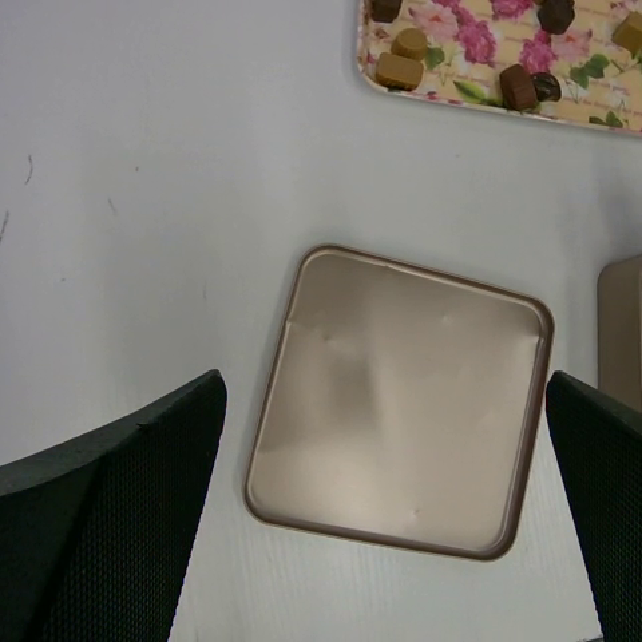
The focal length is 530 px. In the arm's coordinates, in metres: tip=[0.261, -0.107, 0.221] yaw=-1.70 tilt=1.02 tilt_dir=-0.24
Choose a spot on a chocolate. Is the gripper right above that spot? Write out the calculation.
Chocolate: at (516, 87)
Where the gripper would land: (332, 391)
Error right in the picture ≈ 0.124 m
Error up in the picture ≈ 0.212 m
Picture right, in the arm's axes = (cos(yaw), sin(yaw)) = (cos(-1.70), sin(-1.70)) = (-0.129, -0.992)
Picture up, in the arm's axes = (-sin(yaw), cos(yaw)) = (0.992, -0.129)
Move = error right * picture right + error up * picture up = 0.124 * (-0.129, -0.992) + 0.212 * (0.992, -0.129) = (0.194, -0.150) m
Goal = tip + move = (0.261, -0.107) + (0.194, -0.150) = (0.455, -0.257) m
Length of the move = sqrt(0.194^2 + (-0.150)^2) = 0.245 m
Lined up (within 0.02 m)? 0.245 >= 0.02, so no
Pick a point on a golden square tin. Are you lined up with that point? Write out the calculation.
Golden square tin: at (619, 335)
Where the gripper would land: (332, 391)
Error right in the picture ≈ 0.197 m
Error up in the picture ≈ 0.038 m
Picture right, in the arm's axes = (cos(yaw), sin(yaw)) = (cos(-1.70), sin(-1.70)) = (-0.129, -0.992)
Picture up, in the arm's axes = (-sin(yaw), cos(yaw)) = (0.992, -0.129)
Move = error right * picture right + error up * picture up = 0.197 * (-0.129, -0.992) + 0.038 * (0.992, -0.129) = (0.012, -0.200) m
Goal = tip + move = (0.261, -0.107) + (0.012, -0.200) = (0.273, -0.307) m
Length of the move = sqrt(0.012^2 + (-0.200)^2) = 0.200 m
Lined up (within 0.02 m)? 0.200 >= 0.02, so no
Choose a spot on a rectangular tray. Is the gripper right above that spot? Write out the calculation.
Rectangular tray: at (466, 54)
Where the gripper would land: (332, 391)
Error right in the picture ≈ 0.094 m
Error up in the picture ≈ 0.247 m
Picture right, in the arm's axes = (cos(yaw), sin(yaw)) = (cos(-1.70), sin(-1.70)) = (-0.129, -0.992)
Picture up, in the arm's axes = (-sin(yaw), cos(yaw)) = (0.992, -0.129)
Move = error right * picture right + error up * picture up = 0.094 * (-0.129, -0.992) + 0.247 * (0.992, -0.129) = (0.233, -0.125) m
Goal = tip + move = (0.261, -0.107) + (0.233, -0.125) = (0.494, -0.232) m
Length of the move = sqrt(0.233^2 + (-0.125)^2) = 0.264 m
Lined up (within 0.02 m)? 0.264 >= 0.02, so no
